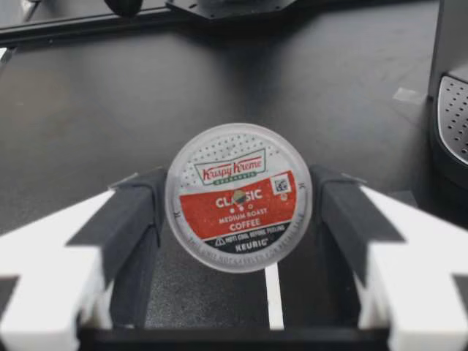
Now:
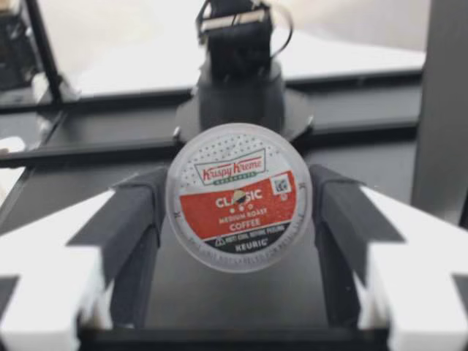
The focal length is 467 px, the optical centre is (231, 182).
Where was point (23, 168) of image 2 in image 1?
[4, 49]
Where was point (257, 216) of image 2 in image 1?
moved
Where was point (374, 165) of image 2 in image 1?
[392, 25]
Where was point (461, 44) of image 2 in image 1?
out of view
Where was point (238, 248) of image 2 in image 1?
moved
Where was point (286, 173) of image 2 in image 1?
moved
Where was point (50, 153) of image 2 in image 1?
[32, 28]
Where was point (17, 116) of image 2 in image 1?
out of view
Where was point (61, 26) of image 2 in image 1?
out of view
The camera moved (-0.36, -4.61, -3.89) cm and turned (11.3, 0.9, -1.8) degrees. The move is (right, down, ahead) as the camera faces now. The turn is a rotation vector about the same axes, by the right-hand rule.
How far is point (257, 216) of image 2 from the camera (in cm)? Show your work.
Same point in image 1: it moved, so can't triangulate
Depth: about 12.0 cm
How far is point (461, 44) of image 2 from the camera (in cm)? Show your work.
Same point in image 1: out of view, so can't triangulate
Depth: about 34.9 cm
